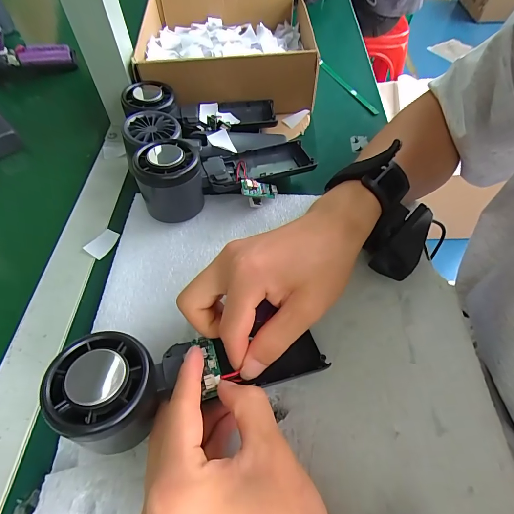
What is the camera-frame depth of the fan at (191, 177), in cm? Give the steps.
Opposite edges: (139, 189), (301, 144)
True span across the view ≈ 15.6 cm
Span in pixels = √((301 - 139)² + (189 - 144)²) = 168 px
Focal length ≈ 330 px
Depth = focal length × true span / span in pixels = 330 × 15.6 / 168 = 30.6 cm
